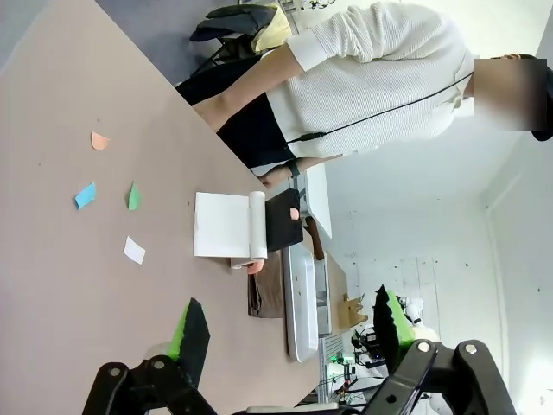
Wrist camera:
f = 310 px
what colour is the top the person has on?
white or off-white

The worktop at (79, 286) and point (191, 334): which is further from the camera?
the worktop at (79, 286)

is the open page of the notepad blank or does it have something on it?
it looks blank, with no clear writing or marks on it.

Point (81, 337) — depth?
approx. 0.240 m

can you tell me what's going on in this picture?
a sideways view of someone standing at a table holding a notepad, with a few small scraps of paper on the table, a tray nearby and black and green gripper fingers at the edge of the frame.

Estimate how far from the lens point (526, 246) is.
approx. 2.601 m

